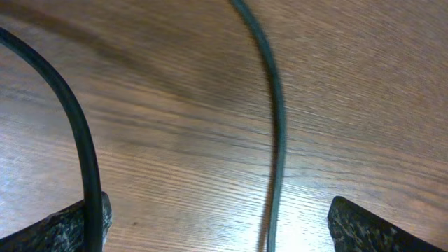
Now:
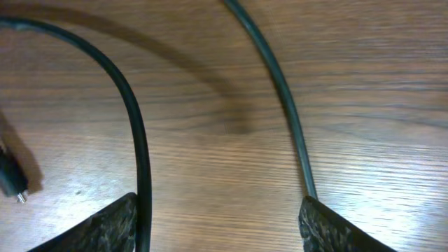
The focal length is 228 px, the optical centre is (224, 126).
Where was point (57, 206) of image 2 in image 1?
hidden
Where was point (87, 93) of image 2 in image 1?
[186, 122]
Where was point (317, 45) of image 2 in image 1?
[381, 133]
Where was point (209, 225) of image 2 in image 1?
out of view
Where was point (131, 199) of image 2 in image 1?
on the gripper
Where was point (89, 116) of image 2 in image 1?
[178, 145]
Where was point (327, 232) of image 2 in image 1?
on the gripper
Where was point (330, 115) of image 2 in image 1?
[373, 183]
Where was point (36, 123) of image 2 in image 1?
[108, 139]
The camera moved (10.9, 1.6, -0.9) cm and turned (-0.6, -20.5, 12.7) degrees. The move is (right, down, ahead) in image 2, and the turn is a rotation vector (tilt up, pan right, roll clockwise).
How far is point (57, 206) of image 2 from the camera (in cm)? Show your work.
Same point in image 1: hidden, so can't triangulate
Depth by eye ≈ 15.8 cm
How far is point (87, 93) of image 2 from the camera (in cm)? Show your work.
Same point in image 1: (186, 122)
Lens distortion: small
Corrected for the turn = (186, 122) rotated by (0.6, 20.5, -12.7) degrees = (268, 119)
Parallax in x = 268 - 87 = 181 px
Pixels from centre = 268 - 224 = 44 px
Depth = (focal length · move right - pixels from centre · move ahead) / parallax = (228 · 10.9 - 44 · (-0.9)) / 181 = (2485.2 - (-39.6)) / 181 = 2524.8 / 181 = 13.9 cm
